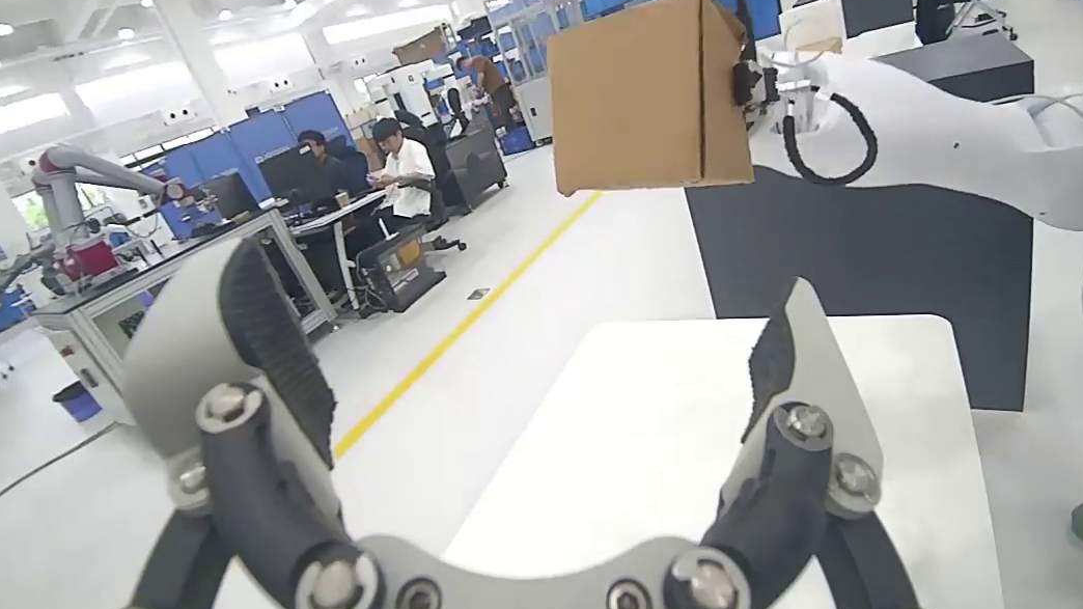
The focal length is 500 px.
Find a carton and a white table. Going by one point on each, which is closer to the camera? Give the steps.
Carton: pixel (644, 101), depth: about 21.8 cm
White table: pixel (712, 426), depth: about 68.8 cm
Compare the depths: 21.8 < 68.8
Closer: carton
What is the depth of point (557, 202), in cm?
399.4
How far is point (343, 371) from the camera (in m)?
2.689
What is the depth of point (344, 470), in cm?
195.7
